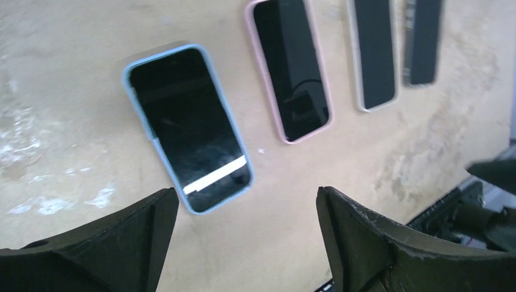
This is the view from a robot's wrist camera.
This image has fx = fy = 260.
<question>Would a 100 millimeters slot accommodate the phone case @ (192, 45) widthwise? Reply YES or NO.</question>
<answer>YES</answer>
<question>How long is the phone case @ (192, 45) from one end to the other, in millimetres? No need to be exact.</question>
<answer>155 millimeters</answer>
<question>How far from the phone case @ (192, 45) is the pink-cased phone @ (258, 51), in millimetres? No need to be exact.</question>
<answer>65 millimeters</answer>
